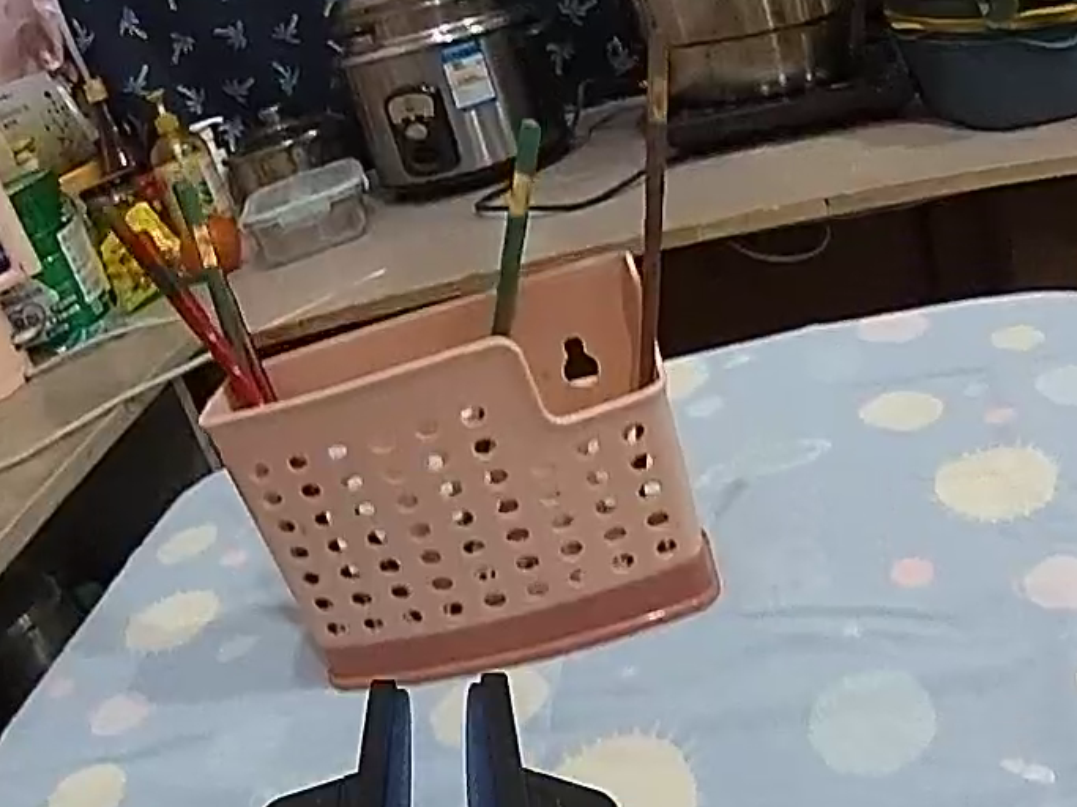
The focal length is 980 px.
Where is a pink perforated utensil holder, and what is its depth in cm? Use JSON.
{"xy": [456, 497], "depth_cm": 39.6}
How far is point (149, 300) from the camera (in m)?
1.163
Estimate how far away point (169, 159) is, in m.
1.262
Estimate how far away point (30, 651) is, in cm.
77.0
